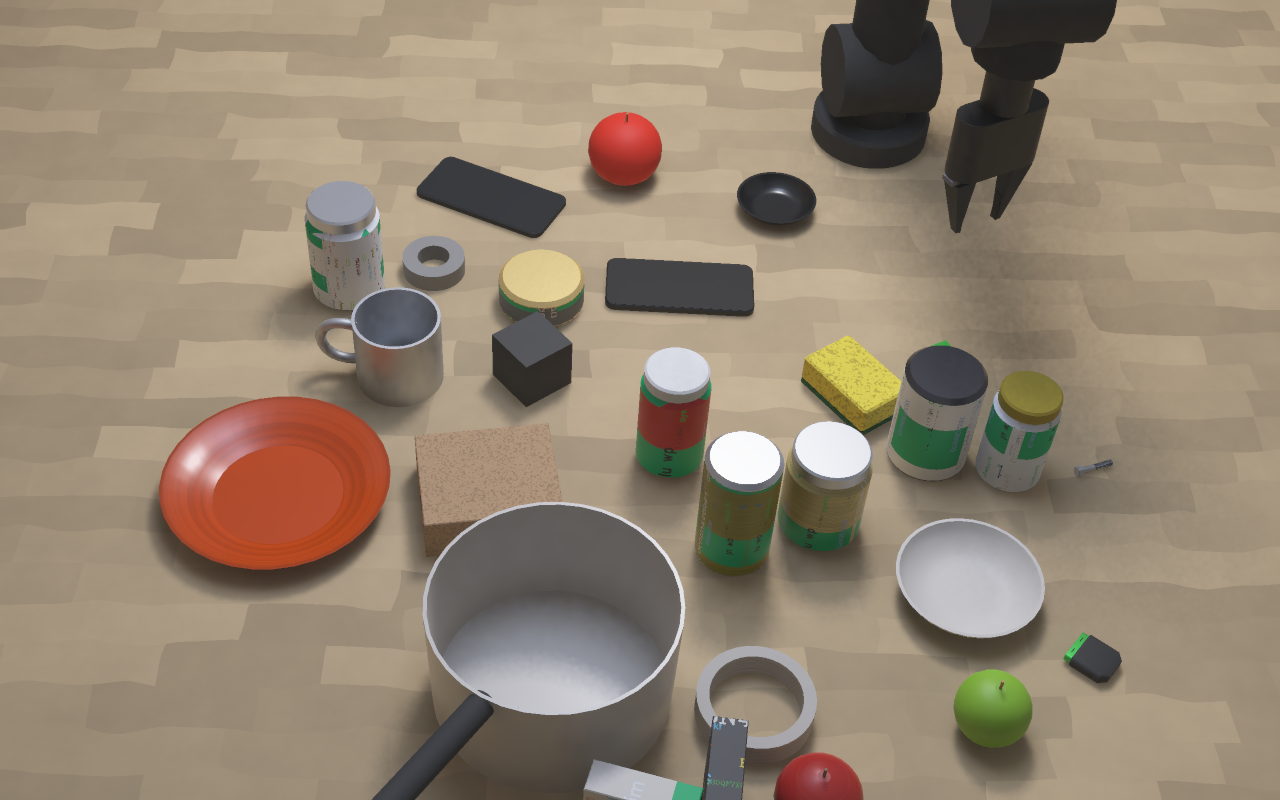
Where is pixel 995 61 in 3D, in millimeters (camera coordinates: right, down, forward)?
(300, -286, 1386)

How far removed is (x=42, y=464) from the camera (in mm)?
1467

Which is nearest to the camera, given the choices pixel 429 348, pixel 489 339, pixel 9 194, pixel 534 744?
pixel 534 744

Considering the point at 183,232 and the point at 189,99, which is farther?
the point at 189,99

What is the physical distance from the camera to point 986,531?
1.44 metres

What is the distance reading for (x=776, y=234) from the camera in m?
1.74

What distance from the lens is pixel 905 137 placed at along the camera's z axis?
180.5 centimetres

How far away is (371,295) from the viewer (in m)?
1.53

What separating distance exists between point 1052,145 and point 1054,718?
2.540 ft

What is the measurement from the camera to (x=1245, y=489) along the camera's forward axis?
1521 mm

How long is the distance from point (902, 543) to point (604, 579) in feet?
0.91

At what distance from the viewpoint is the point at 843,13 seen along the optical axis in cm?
203.0

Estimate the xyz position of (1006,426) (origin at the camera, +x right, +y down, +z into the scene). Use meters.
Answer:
(0.323, 0.023, 1.445)

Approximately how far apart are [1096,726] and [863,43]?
2.545 feet

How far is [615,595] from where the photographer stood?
137.7cm

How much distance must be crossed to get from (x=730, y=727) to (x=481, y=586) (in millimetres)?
256

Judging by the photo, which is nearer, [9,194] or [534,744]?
[534,744]

